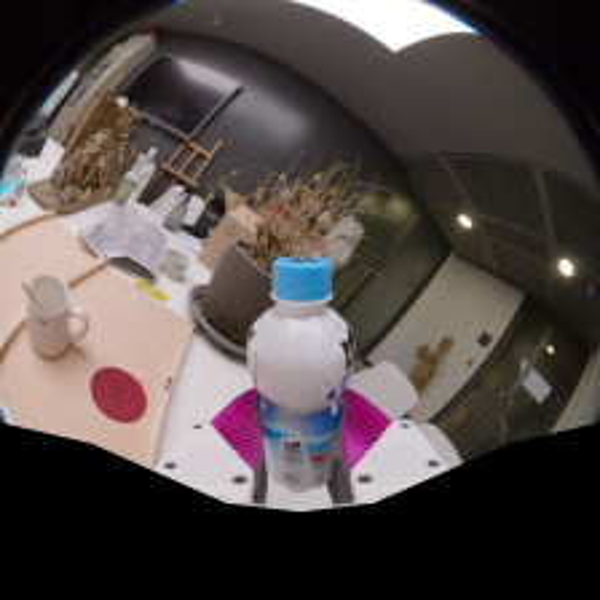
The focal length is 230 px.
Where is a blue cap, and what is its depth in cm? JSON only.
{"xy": [304, 277], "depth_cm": 9.5}
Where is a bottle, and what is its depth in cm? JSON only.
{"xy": [301, 376], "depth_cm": 9.4}
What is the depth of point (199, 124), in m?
1.71
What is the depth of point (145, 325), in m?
0.37
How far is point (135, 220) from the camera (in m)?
0.65
